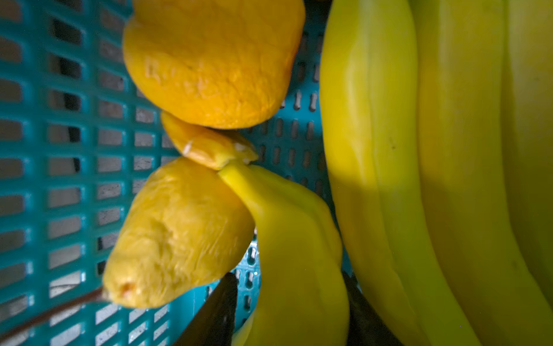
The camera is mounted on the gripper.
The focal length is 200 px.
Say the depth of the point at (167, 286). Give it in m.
Roughly 0.076 m

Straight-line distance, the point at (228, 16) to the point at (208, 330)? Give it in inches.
Roughly 3.7 in

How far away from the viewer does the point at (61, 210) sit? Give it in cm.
Roughly 7.6 cm

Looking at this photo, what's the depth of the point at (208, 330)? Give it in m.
Roughly 0.066 m

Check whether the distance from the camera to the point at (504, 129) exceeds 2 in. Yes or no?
Yes

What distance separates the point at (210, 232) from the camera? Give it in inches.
Roughly 3.1 in

